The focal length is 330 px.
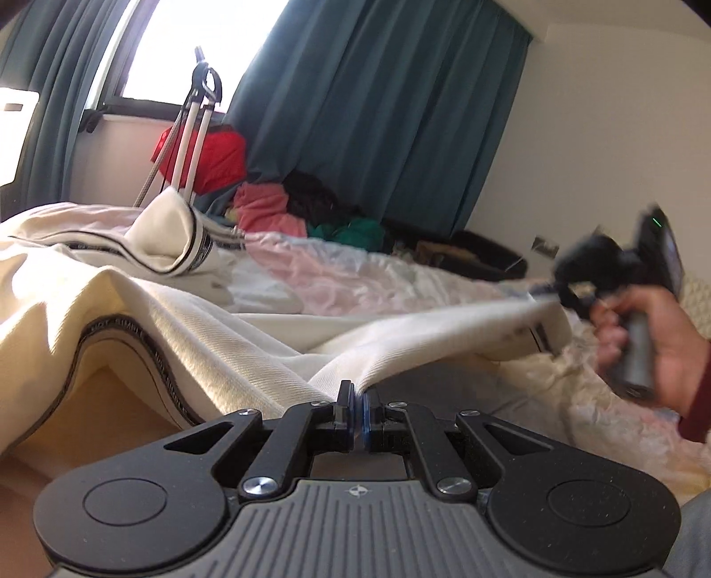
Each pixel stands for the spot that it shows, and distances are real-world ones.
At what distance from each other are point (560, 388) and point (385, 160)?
4.915 feet

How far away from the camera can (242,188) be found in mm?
1263

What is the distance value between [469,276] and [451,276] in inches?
20.69

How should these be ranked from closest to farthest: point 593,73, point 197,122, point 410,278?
point 410,278
point 197,122
point 593,73

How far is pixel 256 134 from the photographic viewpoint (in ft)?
4.319

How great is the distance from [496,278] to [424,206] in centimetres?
72.6

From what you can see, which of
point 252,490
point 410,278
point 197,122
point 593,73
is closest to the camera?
point 252,490

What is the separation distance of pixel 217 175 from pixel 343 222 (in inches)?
21.83

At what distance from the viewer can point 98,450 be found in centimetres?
13.2

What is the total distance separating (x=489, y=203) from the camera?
1.871 m

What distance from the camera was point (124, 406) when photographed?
0.165 metres

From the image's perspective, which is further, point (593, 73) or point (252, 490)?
point (593, 73)

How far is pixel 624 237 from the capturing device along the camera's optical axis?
112.1cm

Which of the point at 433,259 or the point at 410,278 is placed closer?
the point at 410,278

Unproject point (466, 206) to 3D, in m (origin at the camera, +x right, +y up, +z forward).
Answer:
(0.660, 0.674, 1.954)

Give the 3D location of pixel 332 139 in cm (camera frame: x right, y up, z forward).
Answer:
(-15.0, 87.2, 151.0)

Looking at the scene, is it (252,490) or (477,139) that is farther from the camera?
(477,139)

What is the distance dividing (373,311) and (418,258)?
1166 mm

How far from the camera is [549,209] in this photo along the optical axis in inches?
58.63

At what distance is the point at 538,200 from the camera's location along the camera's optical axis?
1552 mm

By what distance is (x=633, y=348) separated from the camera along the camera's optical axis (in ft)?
0.568

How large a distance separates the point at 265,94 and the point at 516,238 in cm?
150.0

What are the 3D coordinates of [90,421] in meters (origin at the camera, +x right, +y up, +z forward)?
(-0.166, -0.066, 0.143)
